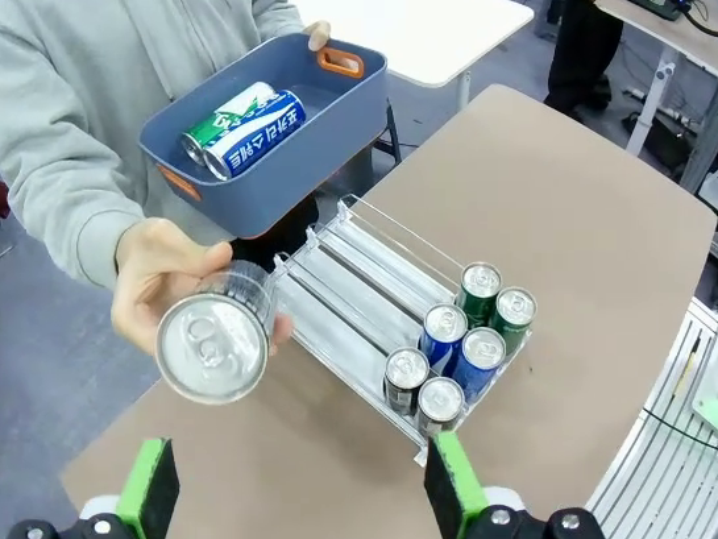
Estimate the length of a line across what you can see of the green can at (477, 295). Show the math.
Physical size: about 4.5 cm
Edge pixels: (460, 291), (495, 300)
Size in pixels = sqrt((495 - 460)^2 + (300 - 291)^2) = 36 px
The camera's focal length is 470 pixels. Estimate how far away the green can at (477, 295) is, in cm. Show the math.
Depth = focal length * physical size / size in pixels = 470 * 4.5 / 36 = 58.8 cm
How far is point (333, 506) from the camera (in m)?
0.584
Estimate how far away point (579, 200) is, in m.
0.760
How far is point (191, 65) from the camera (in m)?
0.588
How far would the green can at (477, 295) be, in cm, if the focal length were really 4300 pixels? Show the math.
Depth = focal length * physical size / size in pixels = 4300 * 4.5 / 36 = 537.5 cm
